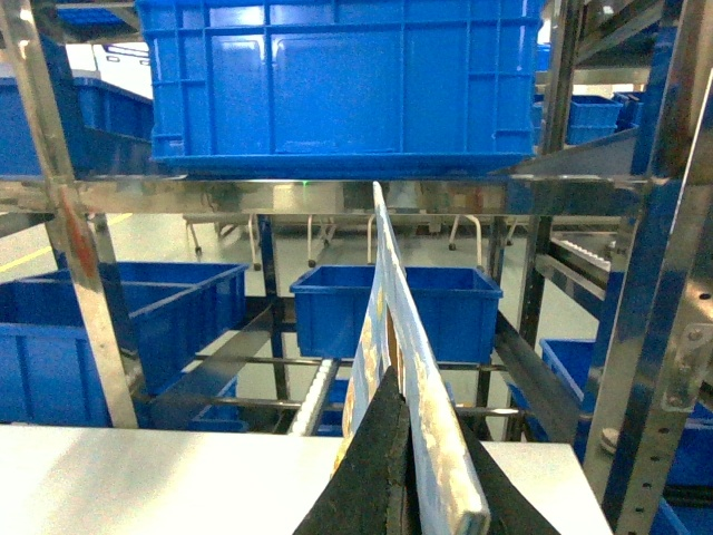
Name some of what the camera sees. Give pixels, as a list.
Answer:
- flat pale-blue printed paper bag (384,290)

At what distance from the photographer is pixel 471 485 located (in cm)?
6.5

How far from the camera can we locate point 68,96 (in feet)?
1.571

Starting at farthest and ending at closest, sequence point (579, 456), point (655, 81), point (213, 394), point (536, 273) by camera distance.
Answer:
point (536, 273), point (213, 394), point (579, 456), point (655, 81)

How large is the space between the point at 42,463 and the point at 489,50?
0.729 m

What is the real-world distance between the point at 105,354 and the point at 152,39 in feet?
1.287

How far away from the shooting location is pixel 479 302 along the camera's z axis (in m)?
1.001

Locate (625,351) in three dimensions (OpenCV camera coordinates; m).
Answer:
(0.321, 0.090, 0.544)

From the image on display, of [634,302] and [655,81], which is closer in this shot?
[655,81]

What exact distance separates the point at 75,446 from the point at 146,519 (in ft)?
0.604

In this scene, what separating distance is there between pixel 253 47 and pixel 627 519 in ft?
2.437

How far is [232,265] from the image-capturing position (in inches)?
52.61

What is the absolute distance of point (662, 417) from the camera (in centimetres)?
53.7

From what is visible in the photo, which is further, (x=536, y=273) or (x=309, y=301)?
(x=536, y=273)

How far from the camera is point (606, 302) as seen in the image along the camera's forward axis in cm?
55.7

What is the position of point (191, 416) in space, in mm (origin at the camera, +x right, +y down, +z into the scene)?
(-319, 253, 813)

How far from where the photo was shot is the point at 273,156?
0.459 metres

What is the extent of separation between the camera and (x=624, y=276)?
1.672 ft
